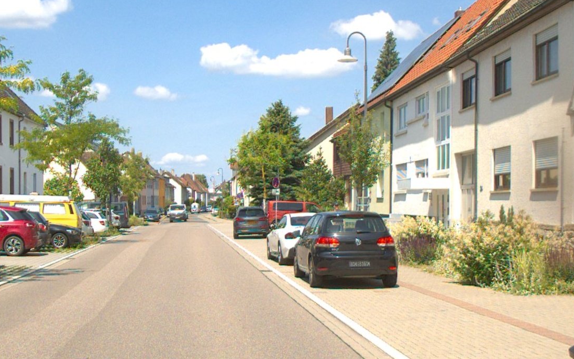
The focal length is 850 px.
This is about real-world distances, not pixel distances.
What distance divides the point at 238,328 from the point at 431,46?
3439 cm

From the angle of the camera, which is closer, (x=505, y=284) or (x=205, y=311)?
(x=205, y=311)

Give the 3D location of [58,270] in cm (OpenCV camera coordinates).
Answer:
(-607, 229, 2200)

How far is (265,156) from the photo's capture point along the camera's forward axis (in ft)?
159

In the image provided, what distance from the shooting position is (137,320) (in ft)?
37.9

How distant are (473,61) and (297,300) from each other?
1836cm

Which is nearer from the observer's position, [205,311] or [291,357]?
[291,357]

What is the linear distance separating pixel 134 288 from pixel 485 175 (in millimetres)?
16384

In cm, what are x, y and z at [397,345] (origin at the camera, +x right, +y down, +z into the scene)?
(125, 181, 976)

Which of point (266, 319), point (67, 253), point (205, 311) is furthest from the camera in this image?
point (67, 253)

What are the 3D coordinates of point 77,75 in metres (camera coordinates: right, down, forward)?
(-9.57, -4.53, 38.20)

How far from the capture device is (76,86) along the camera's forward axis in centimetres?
3803

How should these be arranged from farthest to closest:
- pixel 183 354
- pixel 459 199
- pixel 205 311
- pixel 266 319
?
pixel 459 199 > pixel 205 311 > pixel 266 319 > pixel 183 354

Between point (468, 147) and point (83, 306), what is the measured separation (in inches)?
813

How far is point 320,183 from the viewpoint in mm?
60750

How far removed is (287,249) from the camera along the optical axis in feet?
77.1

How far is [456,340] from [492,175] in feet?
63.4

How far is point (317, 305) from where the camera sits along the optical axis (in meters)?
13.9

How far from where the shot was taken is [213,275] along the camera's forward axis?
64.3 feet

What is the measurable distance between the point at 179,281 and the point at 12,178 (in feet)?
133

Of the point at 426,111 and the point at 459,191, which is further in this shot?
the point at 426,111

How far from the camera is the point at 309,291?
637 inches

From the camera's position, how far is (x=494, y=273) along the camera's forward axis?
1724cm
